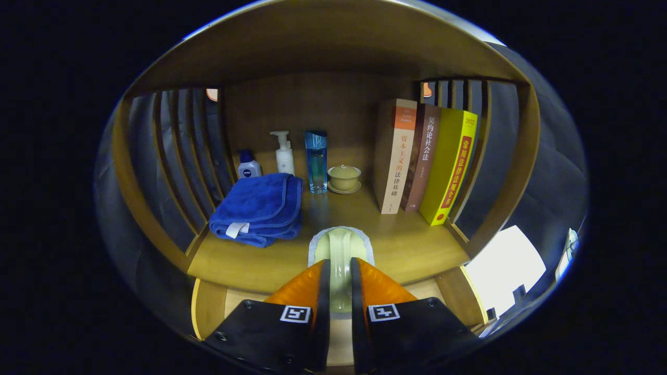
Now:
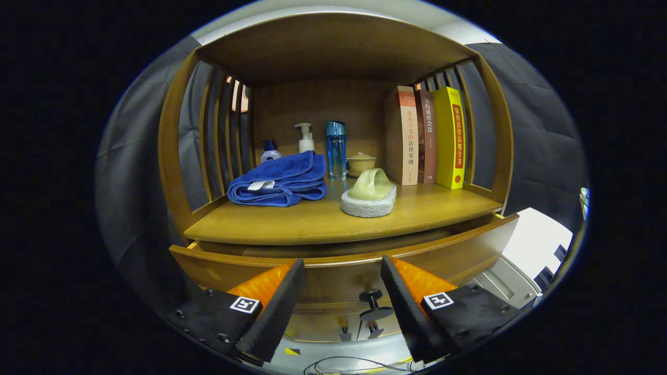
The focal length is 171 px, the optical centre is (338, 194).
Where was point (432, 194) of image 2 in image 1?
[406, 236]
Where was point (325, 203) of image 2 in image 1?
[298, 246]
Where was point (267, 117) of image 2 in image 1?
[240, 117]
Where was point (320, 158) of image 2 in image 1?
[295, 188]
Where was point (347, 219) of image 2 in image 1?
hidden
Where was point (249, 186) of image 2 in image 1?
[226, 231]
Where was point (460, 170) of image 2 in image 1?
[446, 209]
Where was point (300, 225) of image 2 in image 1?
[275, 278]
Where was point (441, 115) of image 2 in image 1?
[443, 143]
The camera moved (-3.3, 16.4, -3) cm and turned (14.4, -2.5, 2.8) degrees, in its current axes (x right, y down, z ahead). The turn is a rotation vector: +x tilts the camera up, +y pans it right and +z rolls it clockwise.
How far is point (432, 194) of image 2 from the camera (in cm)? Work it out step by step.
In image 1: (406, 236)
Lens distortion: too large to triangulate
Depth: about 30.8 cm
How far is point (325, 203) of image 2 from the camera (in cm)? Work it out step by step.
In image 1: (298, 246)
Lens distortion: too large to triangulate
Depth: about 28.9 cm
